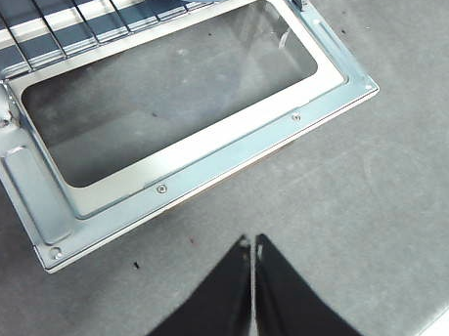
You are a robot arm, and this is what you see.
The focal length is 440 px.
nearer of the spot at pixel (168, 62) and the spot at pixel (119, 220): spot at pixel (119, 220)
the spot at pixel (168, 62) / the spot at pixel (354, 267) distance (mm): 239
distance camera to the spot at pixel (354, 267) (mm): 360
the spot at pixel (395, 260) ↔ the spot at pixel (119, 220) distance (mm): 226
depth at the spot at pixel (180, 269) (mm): 337
